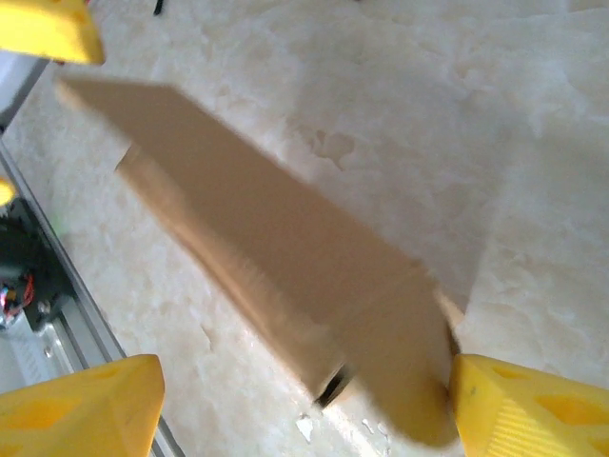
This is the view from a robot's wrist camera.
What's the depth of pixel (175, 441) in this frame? About 31.5 centimetres.
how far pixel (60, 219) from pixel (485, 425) My estimate is 52.1 centimetres.
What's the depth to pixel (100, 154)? Pixel (100, 154) sits about 45.6 centimetres away.
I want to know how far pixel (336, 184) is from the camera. Roughly 29.9 centimetres from the viewpoint.
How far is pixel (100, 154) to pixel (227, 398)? Somewhere around 33.5 centimetres.
